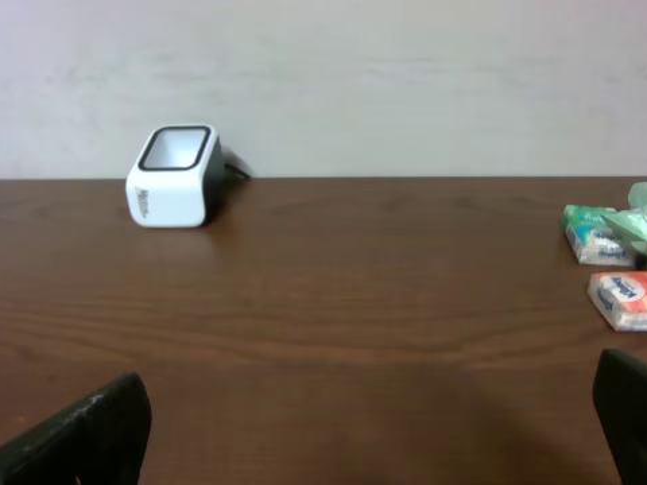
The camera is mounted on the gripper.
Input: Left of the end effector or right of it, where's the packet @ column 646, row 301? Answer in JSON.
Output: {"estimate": "right"}
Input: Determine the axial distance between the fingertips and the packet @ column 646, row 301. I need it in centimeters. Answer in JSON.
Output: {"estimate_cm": 21.2}
